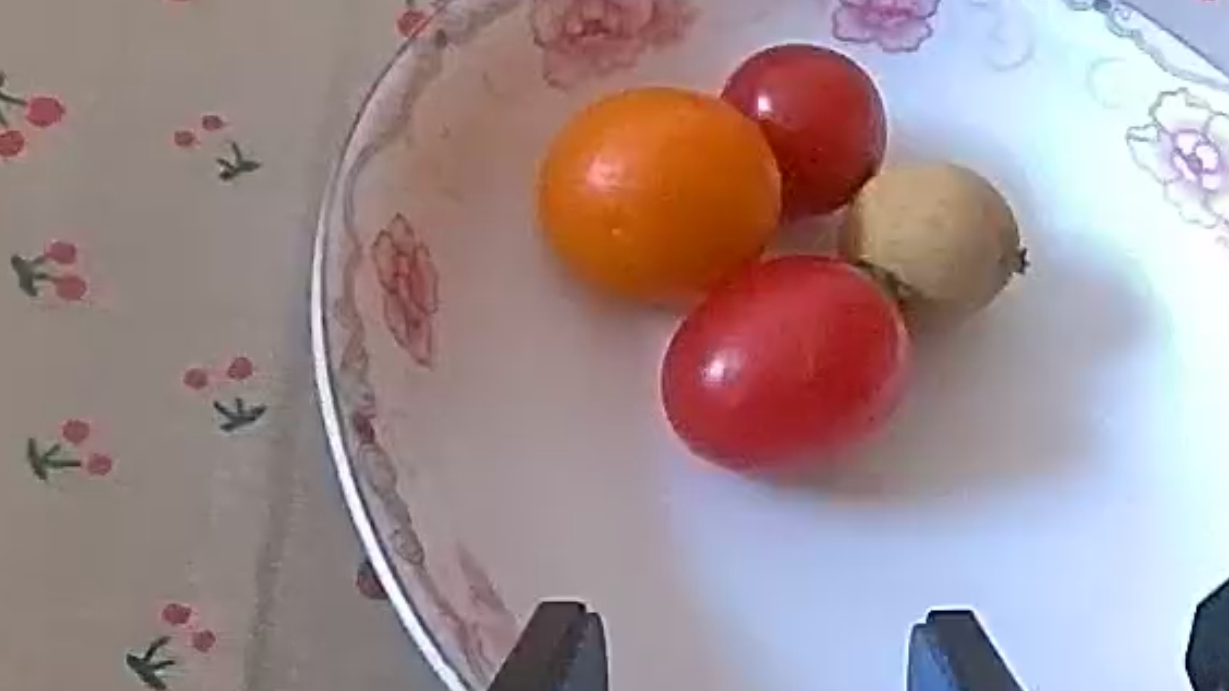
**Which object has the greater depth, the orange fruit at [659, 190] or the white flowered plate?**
white flowered plate

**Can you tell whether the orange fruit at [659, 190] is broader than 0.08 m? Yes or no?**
no

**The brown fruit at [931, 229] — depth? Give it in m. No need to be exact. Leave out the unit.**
0.25

